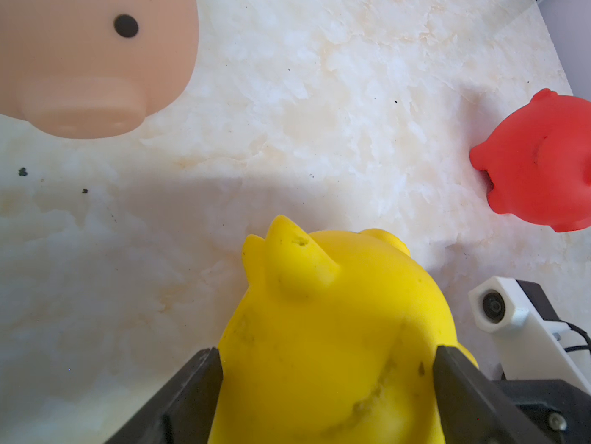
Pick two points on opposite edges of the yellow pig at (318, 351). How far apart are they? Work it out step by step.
Physical size ~ 7.0 cm
Opposite edges: (220, 340), (431, 364)
Apparent size = sqrt((431 - 220)**2 + (364 - 340)**2) = 212 px
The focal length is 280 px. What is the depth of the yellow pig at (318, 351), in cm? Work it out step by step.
Depth = focal length * physical size / apparent size = 280 * 7.0 / 212 = 9.2 cm
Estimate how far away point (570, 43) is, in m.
0.571
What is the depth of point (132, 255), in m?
0.148
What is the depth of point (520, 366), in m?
0.190
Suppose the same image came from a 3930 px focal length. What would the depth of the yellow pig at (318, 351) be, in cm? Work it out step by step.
Depth = focal length * physical size / apparent size = 3930 * 7.0 / 212 = 129.8 cm
